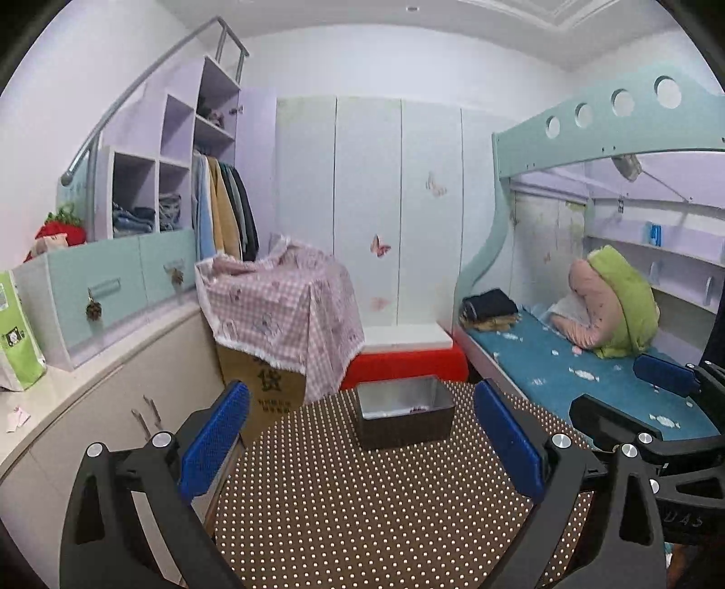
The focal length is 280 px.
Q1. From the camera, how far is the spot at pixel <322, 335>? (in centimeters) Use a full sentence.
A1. Measured from the camera, the spot at pixel <322, 335> is 99.7 centimeters away.

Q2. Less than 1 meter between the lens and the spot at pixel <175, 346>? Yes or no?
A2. yes

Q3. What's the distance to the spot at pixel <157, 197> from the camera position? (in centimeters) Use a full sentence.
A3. Measured from the camera, the spot at pixel <157, 197> is 76.1 centimeters away.

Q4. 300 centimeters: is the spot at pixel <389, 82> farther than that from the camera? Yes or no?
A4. no

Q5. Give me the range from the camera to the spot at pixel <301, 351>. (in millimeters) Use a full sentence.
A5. From the viewpoint of this photo, the spot at pixel <301, 351> is 977 millimeters away.

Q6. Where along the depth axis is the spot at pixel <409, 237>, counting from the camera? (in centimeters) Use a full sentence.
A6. The camera sees the spot at pixel <409, 237> at a depth of 168.2 centimeters.

